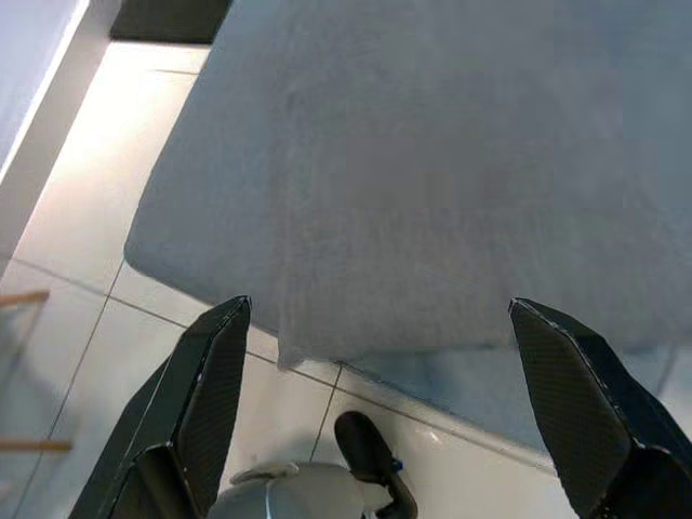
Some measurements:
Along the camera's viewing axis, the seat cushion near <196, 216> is 465 millimeters out.
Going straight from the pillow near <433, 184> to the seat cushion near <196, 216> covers 297 millimeters.
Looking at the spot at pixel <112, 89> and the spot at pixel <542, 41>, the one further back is the spot at pixel <112, 89>.
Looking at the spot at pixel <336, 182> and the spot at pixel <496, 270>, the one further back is the spot at pixel <336, 182>.
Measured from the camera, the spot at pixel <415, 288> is 249 millimeters away.
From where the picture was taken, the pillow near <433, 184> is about 256 millimeters away.
